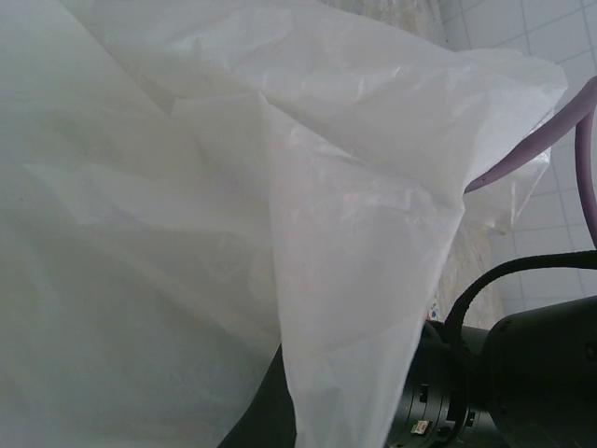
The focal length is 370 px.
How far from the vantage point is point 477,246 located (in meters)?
0.633

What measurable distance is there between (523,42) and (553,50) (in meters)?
0.052

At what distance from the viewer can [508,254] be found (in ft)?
2.329

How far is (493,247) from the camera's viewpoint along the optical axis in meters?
0.693

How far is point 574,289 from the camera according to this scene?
2.130ft

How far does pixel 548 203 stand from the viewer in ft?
2.150

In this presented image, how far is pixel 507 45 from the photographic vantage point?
2.196 feet

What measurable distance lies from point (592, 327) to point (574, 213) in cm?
66.7

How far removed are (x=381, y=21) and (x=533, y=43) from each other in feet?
1.110

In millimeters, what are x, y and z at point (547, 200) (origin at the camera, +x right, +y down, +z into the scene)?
(454, -46, 657)

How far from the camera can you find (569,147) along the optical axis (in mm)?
626

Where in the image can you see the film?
(233, 215)

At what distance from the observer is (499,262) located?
707mm

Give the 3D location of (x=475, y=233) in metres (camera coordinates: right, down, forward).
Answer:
(0.311, 0.014, 0.635)
